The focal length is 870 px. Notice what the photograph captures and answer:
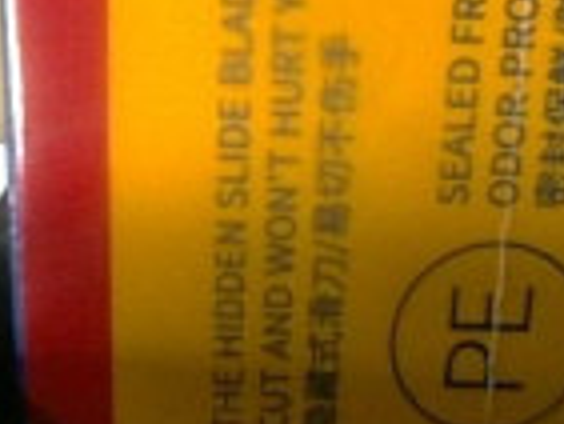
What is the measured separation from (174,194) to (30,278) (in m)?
0.013

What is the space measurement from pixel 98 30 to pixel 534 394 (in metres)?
0.045

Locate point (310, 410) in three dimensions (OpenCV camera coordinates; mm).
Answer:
(2, 16, 72)

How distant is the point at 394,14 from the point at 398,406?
0.032 m

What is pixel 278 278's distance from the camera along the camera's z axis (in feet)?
0.225

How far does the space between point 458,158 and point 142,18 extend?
2.5cm

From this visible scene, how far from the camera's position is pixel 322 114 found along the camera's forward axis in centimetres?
6.4

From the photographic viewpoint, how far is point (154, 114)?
64 millimetres

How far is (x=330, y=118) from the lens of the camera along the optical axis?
0.064 metres

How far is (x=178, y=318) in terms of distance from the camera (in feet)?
0.229

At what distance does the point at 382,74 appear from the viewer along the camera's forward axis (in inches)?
2.48

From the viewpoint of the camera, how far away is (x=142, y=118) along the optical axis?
2.53 inches

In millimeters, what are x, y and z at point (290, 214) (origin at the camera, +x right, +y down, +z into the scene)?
(1, 0, 67)

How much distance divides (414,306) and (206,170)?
0.019 m

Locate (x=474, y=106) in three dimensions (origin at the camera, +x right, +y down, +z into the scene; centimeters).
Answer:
(1.4, -0.8, 6.4)

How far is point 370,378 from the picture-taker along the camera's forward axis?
0.234 ft

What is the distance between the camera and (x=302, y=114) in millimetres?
64
